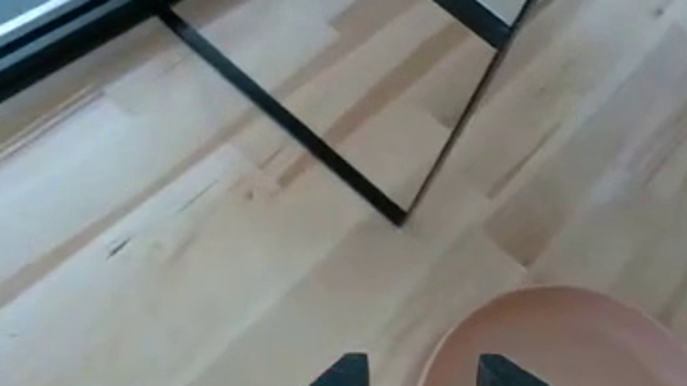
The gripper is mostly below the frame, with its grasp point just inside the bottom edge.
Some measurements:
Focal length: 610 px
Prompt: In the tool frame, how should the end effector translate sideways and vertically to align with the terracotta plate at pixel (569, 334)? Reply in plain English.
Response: You'd move 10.1 centimetres right and 9.5 centimetres down.

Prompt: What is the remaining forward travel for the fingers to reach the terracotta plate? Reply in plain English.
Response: Roughly 22.2 centimetres.

